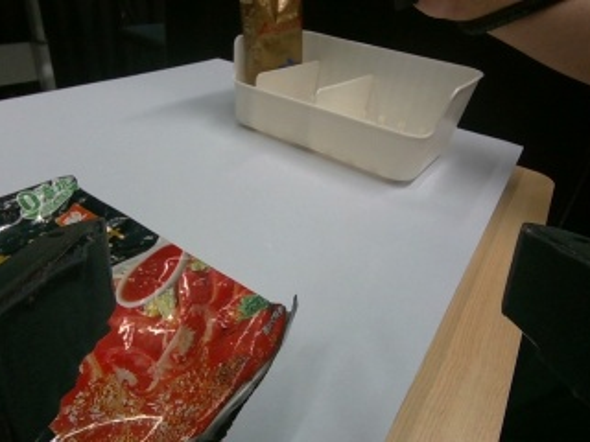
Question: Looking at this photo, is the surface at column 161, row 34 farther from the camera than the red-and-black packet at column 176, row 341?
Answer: Yes

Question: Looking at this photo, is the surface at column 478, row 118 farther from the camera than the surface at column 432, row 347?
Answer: Yes

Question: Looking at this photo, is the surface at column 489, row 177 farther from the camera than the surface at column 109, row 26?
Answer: No

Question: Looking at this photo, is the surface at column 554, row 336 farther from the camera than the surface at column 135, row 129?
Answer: No

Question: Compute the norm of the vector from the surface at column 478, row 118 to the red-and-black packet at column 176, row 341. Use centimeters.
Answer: 61.5

